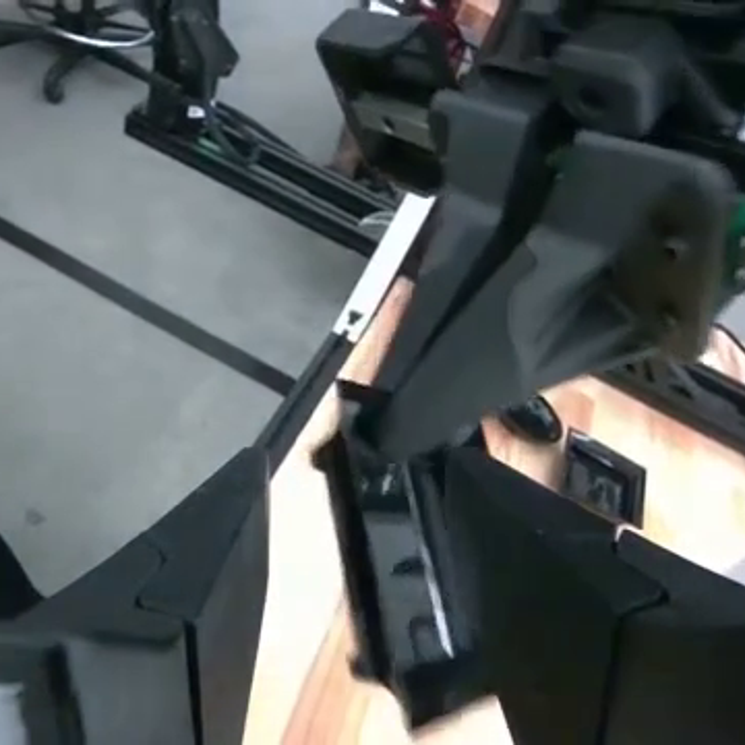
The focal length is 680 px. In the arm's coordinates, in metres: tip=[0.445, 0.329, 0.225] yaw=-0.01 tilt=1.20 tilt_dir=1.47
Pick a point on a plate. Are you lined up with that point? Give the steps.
Plate: pixel (396, 580)
Going straight down, the gripper lands at: (336, 563)
Gap right in the picture ~ 0.010 m
Gap up in the picture ~ -0.004 m
Picture right, in the arm's axes = (cos(yaw), sin(yaw)) = (cos(-0.01), sin(-0.01)) = (1.000, -0.010)
Picture up, in the arm's axes = (-sin(yaw), cos(yaw)) = (0.010, 1.000)
Move = gap right * picture right + gap up * picture up = 0.010 * (1.000, -0.010) + (-0.004) * (0.010, 1.000) = (0.010, -0.004) m
Target = tip + move = (0.445, 0.329) + (0.010, -0.004) = (0.455, 0.325) m
Distance to move = sqrt(0.010**2 + (-0.004)**2) = 0.011 m
Lined up (within 0.02 m)? 0.011 < 0.02, so yes
